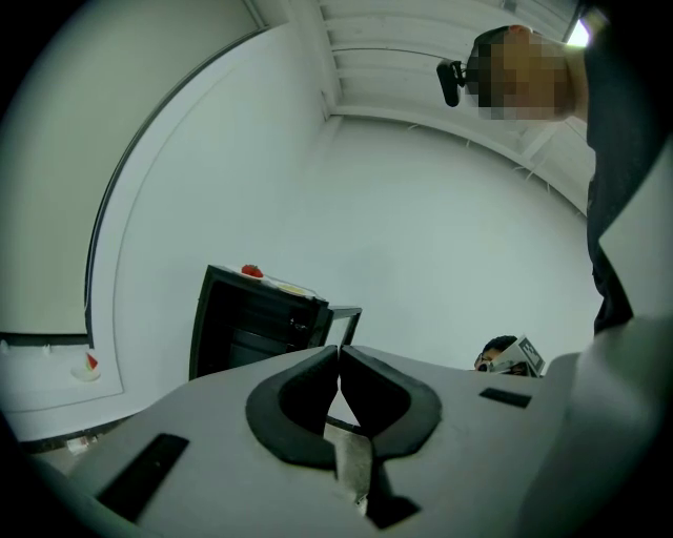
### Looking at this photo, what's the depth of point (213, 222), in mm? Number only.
697

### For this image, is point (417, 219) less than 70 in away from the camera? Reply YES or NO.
YES

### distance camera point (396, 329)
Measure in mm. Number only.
997

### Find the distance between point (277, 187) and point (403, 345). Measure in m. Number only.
1.438

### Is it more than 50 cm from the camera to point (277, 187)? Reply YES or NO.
YES

